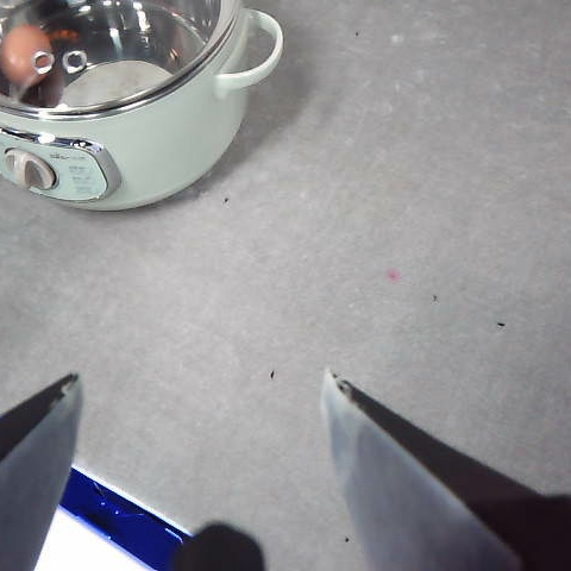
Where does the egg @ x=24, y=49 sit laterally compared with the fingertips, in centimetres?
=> Maybe 15.5 cm left.
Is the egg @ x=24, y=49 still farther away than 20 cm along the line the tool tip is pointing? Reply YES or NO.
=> YES
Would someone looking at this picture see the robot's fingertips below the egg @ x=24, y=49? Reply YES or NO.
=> YES.
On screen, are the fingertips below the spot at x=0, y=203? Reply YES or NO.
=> YES.
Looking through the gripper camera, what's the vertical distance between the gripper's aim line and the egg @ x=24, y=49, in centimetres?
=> About 9.2 cm up.
